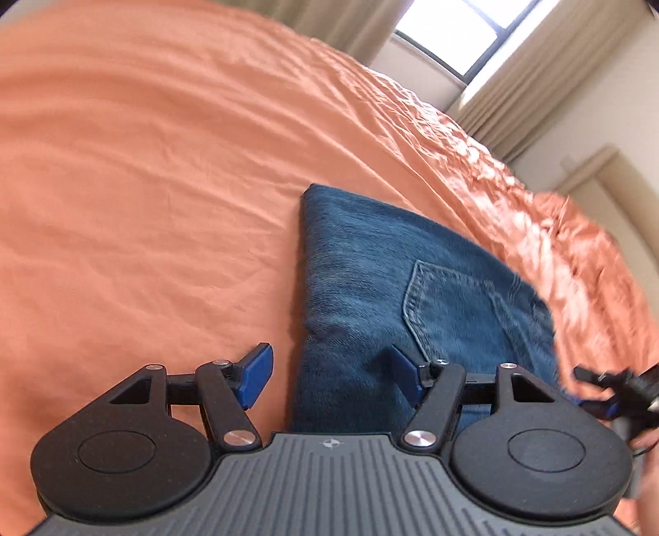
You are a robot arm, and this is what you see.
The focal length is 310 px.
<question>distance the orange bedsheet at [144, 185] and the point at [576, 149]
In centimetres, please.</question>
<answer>199.8</answer>
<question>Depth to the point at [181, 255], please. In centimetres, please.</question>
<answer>16.7</answer>
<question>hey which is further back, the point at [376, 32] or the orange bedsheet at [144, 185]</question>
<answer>point at [376, 32]</answer>
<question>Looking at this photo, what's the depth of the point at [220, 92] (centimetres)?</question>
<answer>27.9</answer>
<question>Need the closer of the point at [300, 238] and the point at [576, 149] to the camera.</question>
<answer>point at [300, 238]</answer>
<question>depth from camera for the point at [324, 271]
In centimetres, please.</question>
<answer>19.2</answer>
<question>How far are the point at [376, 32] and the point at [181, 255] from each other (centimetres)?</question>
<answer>142.3</answer>
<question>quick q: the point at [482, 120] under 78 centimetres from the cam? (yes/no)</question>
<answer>no</answer>
